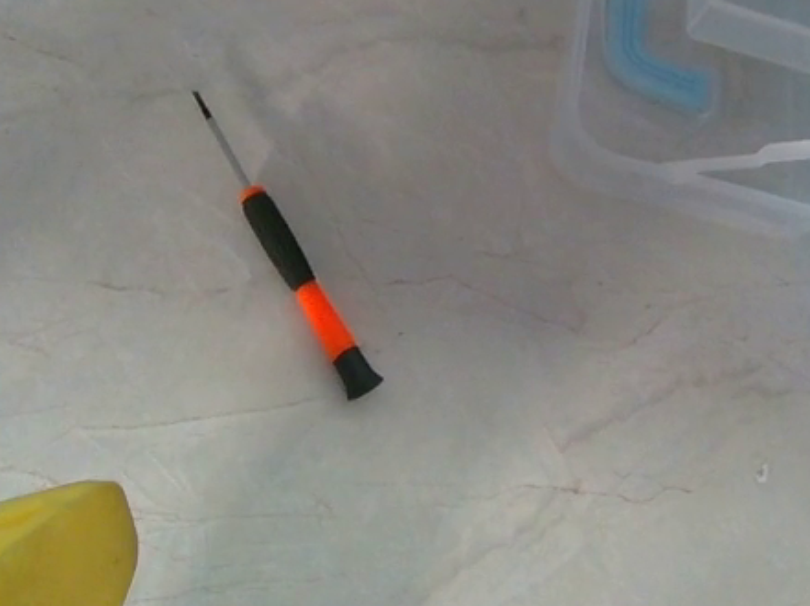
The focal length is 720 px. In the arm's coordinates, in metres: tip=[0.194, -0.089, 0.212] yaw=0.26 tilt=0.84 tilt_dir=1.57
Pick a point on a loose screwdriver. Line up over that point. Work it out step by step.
Loose screwdriver: pixel (294, 254)
Spot straight below the gripper: (352, 516)
Offset right in the picture ~ -0.030 m
Offset up in the picture ~ 0.099 m
Picture right, in the arm's axes = (cos(yaw), sin(yaw)) = (cos(0.26), sin(0.26)) = (0.966, 0.257)
Picture up, in the arm's axes = (-sin(yaw), cos(yaw)) = (-0.257, 0.966)
Move = offset right * picture right + offset up * picture up = -0.030 * (0.966, 0.257) + 0.099 * (-0.257, 0.966) = (-0.054, 0.088) m
Goal = tip + move = (0.194, -0.089) + (-0.054, 0.088) = (0.140, -0.001) m
Distance to move = sqrt((-0.054)**2 + 0.088**2) = 0.103 m
Lined up already (within 0.02 m)? 0.103 >= 0.02, so no
